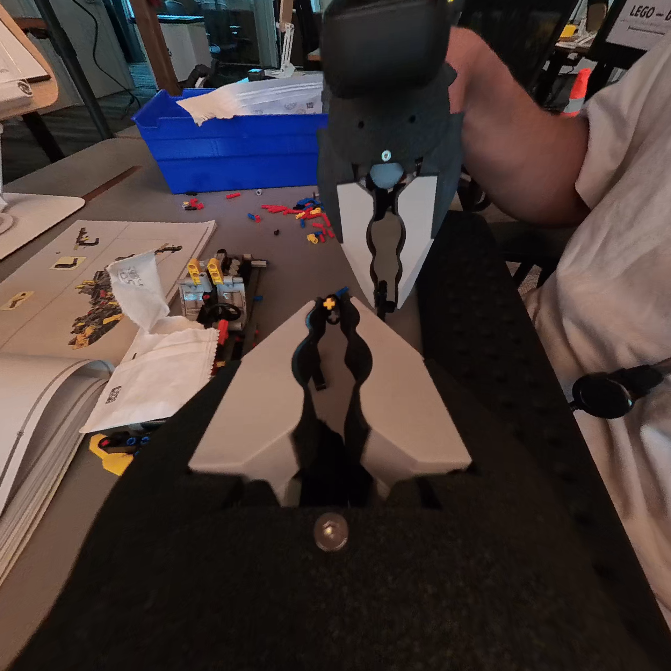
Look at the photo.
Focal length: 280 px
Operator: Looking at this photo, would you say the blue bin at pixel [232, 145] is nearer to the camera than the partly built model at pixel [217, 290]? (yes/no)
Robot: no
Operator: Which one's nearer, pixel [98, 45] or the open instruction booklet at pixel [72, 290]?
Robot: the open instruction booklet at pixel [72, 290]
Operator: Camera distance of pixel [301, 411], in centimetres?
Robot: ~7.7 cm
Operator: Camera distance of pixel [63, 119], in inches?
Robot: ~121.6 in
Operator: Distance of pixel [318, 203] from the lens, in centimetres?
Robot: ~43.5 cm
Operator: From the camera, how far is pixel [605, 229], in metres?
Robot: ~0.243 m
